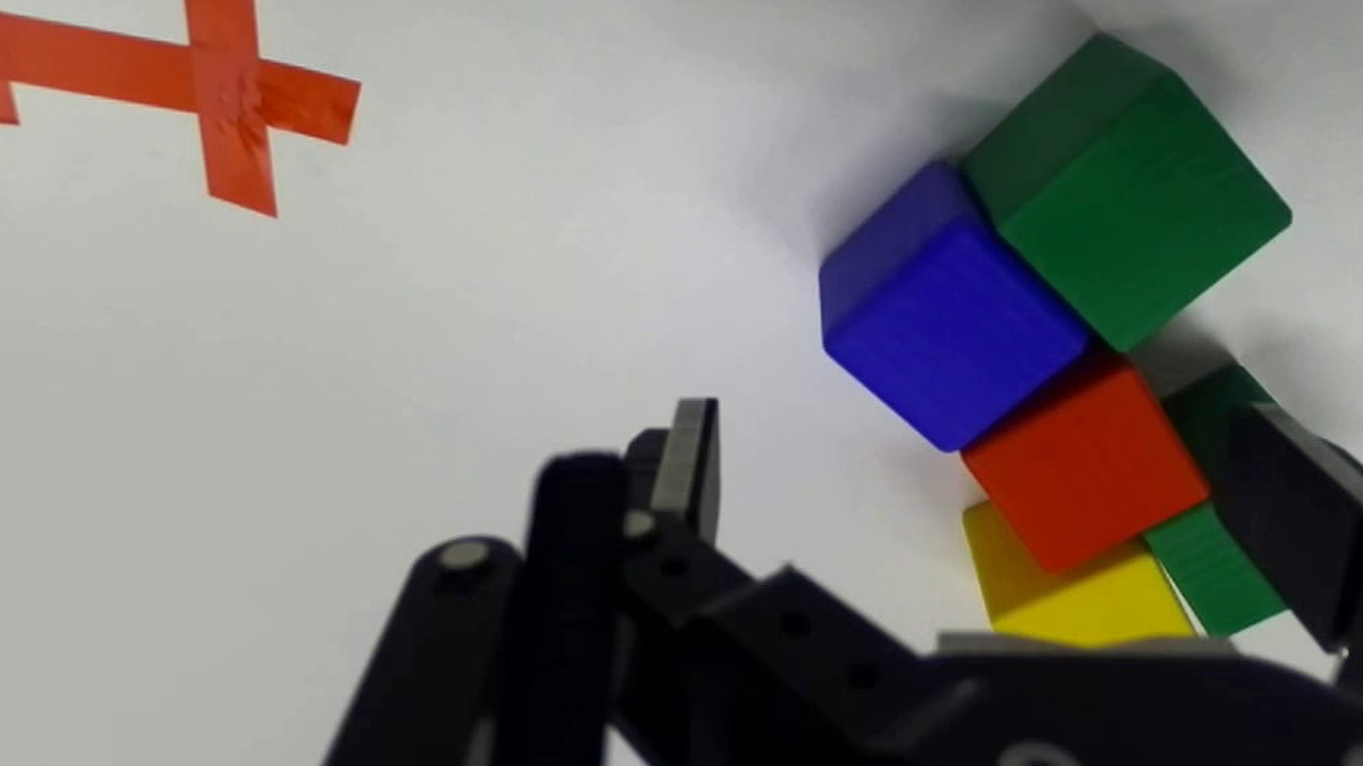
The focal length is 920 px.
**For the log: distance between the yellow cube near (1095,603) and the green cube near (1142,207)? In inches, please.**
4.7 inches.

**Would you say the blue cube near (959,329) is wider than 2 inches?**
Yep.

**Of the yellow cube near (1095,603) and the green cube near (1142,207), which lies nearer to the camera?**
The green cube.

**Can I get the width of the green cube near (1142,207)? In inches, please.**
2.0 inches.

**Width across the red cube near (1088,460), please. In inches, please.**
1.9 inches.

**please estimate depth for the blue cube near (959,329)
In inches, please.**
8.8 inches.

